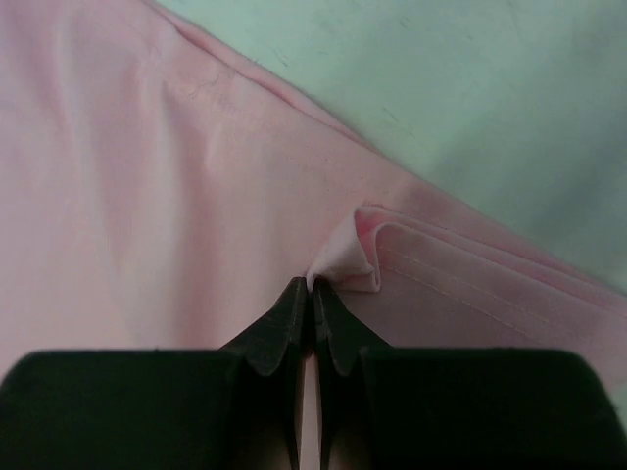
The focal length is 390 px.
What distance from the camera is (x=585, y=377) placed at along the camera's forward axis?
3.2 cm

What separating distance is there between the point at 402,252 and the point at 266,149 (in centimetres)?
6.7

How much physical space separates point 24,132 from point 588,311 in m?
0.262

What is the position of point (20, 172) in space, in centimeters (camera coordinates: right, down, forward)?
(-15.3, -3.2, 20.0)

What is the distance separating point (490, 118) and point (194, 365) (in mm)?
134

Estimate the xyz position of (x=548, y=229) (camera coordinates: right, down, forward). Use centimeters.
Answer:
(7.9, -0.1, 12.8)

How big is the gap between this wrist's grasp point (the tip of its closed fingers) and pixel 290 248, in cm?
1.5

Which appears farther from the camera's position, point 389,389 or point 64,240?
point 64,240

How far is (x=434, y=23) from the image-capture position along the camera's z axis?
0.456 feet

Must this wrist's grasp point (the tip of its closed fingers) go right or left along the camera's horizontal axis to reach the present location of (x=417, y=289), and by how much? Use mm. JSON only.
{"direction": "right", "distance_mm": 41}

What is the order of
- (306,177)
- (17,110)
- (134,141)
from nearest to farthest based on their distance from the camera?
(306,177), (134,141), (17,110)

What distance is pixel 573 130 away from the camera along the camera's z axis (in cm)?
12.6

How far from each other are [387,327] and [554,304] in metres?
0.055

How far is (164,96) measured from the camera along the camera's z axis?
0.560ft

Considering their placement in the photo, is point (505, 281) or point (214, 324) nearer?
point (505, 281)

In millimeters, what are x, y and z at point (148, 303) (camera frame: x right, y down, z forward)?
(-74, 32, 174)

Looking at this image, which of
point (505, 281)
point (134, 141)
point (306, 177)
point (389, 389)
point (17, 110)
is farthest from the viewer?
point (17, 110)

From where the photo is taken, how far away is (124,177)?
0.180 meters

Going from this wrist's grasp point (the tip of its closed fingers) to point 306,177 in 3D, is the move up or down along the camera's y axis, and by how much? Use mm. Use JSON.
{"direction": "up", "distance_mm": 41}

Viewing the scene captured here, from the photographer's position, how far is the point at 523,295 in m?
0.126

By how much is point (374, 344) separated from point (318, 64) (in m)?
0.115

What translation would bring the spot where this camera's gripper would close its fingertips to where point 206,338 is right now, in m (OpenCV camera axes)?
(-0.043, 0.027, 0.020)

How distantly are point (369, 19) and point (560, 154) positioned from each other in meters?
0.085

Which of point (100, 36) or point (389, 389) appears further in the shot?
point (100, 36)

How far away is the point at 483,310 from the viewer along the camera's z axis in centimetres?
13.1

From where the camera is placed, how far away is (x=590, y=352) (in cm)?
12.1

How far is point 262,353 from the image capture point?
77 mm
